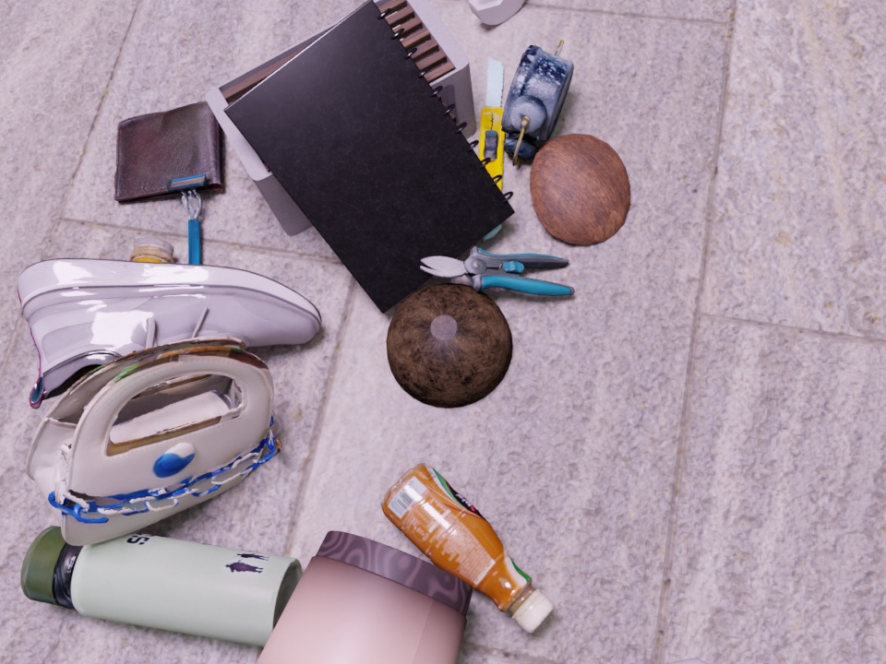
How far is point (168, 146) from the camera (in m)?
0.88
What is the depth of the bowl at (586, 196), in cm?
82.4
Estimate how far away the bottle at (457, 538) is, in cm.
72.1
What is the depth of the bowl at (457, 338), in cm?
78.6
